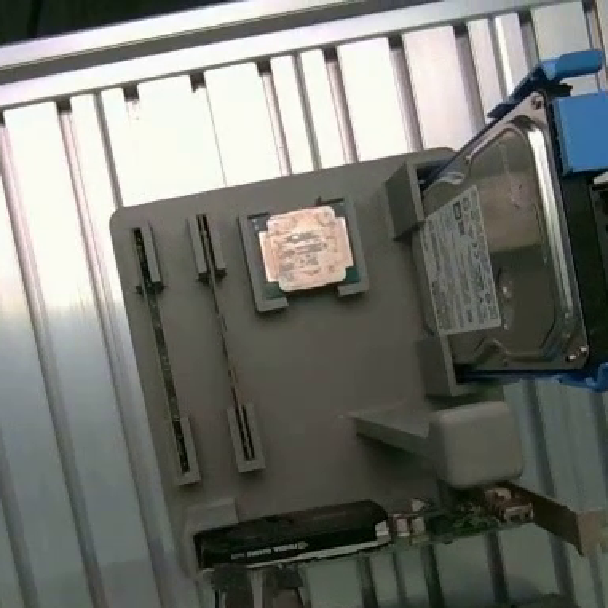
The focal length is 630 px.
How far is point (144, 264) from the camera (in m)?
0.339
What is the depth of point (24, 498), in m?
0.370
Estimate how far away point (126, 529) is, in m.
0.371
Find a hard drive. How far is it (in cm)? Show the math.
Position in the image: (517, 256)
Edge pixels: (496, 122), (539, 372)
Apparent size = sqrt((539 - 496)^2 + (372 - 122)^2) = 254 px
Physical size: about 10.1 cm
Depth = focal length * physical size / apparent size = 630 * 10.1 / 254 = 25.1 cm
